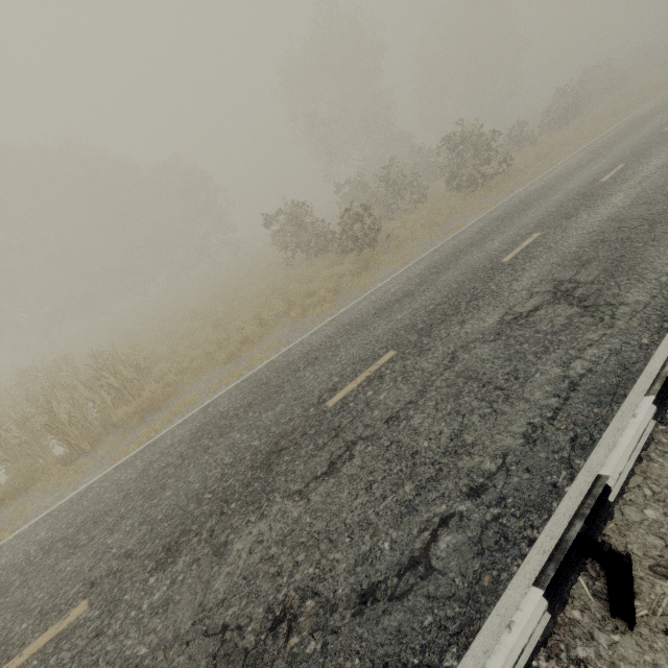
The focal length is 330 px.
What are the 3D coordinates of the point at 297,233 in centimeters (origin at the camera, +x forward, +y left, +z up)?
(1852, 200, 558)

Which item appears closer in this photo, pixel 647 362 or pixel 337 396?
pixel 647 362

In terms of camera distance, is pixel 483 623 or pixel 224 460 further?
pixel 224 460

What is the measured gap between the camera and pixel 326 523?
3.94 metres

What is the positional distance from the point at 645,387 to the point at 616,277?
297 centimetres

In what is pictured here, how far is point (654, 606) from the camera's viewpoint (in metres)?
2.50

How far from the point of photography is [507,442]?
3975 mm

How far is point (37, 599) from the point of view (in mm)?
4668

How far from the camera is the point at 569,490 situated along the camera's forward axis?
3.30 m

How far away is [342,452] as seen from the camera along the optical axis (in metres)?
4.81

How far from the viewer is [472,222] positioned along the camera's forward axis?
13016mm

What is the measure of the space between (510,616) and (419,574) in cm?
77

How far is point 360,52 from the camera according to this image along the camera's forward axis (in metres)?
31.4

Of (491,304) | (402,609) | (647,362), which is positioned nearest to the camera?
(402,609)

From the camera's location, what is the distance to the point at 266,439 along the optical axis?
19.0ft

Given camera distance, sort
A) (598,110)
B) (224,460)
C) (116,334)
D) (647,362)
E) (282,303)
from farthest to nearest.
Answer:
(598,110) > (116,334) > (282,303) > (224,460) > (647,362)

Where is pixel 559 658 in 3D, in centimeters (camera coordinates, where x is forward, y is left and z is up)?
(245, -165, -237)

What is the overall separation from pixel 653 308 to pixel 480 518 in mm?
4305

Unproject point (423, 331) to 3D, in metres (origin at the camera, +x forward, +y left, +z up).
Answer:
(6.90, -1.84, 0.05)

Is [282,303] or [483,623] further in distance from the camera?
[282,303]
